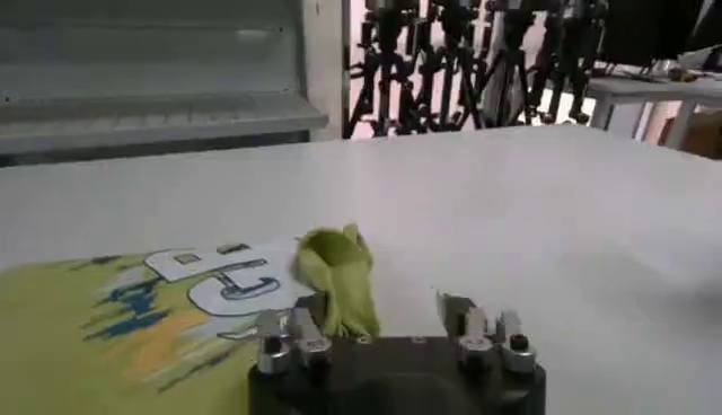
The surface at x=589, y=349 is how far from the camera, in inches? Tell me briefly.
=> Maybe 9.2 inches.
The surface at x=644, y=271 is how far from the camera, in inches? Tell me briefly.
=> Maybe 12.2 inches.
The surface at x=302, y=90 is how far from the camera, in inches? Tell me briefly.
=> Maybe 52.6 inches.
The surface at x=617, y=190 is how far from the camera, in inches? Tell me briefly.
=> Maybe 18.5 inches.
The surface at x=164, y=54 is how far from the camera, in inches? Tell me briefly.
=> Maybe 45.1 inches.
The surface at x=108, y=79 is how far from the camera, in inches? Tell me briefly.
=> Maybe 44.1 inches.
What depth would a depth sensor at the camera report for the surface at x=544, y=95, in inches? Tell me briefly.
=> About 60.8 inches from the camera.
